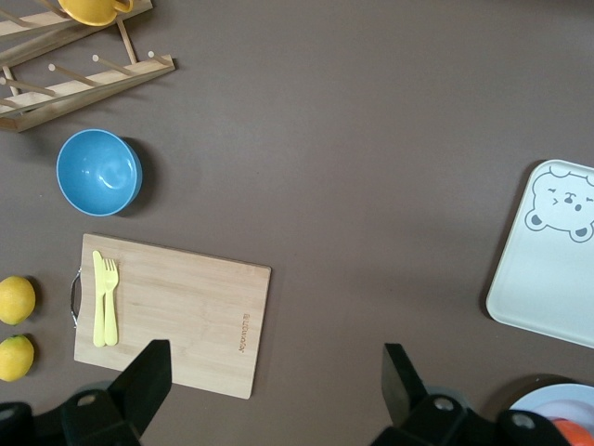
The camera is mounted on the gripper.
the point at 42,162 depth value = 61.9 centimeters
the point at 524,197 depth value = 55.3 centimeters
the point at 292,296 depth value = 60.9 centimeters
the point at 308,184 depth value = 58.3 centimeters
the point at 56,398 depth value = 67.5 centimeters
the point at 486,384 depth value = 59.9 centimeters
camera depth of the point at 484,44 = 53.4 centimeters
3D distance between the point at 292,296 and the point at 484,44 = 49.2 centimeters
